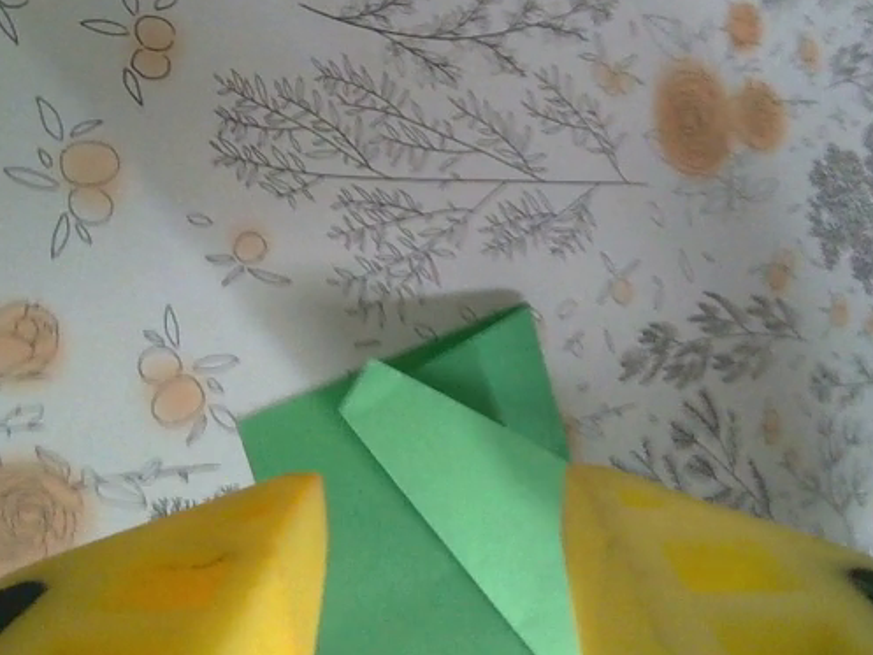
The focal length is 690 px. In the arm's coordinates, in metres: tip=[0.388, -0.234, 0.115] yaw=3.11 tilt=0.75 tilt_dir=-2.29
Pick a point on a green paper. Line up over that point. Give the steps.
Green paper: pixel (478, 480)
Where the gripper would land: (250, 421)
Offset right in the image: about 0.064 m
Offset up in the image: about -0.021 m
Image right, in the arm's axes = (cos(yaw), sin(yaw)) = (cos(3.11), sin(3.11)) = (-1.000, 0.032)
Image up, in the arm's axes = (-sin(yaw), cos(yaw)) = (-0.032, -1.000)
Move = offset right * image right + offset up * image up = 0.064 * (-1.000, 0.032) + (-0.021) * (-0.032, -1.000) = (-0.063, 0.023) m
Goal = tip + move = (0.388, -0.234) + (-0.063, 0.023) = (0.325, -0.211) m
Length of the move = sqrt((-0.063)^2 + 0.023^2) = 0.067 m
Lined up before the move (within 0.02 m)? 0.067 >= 0.02, so no
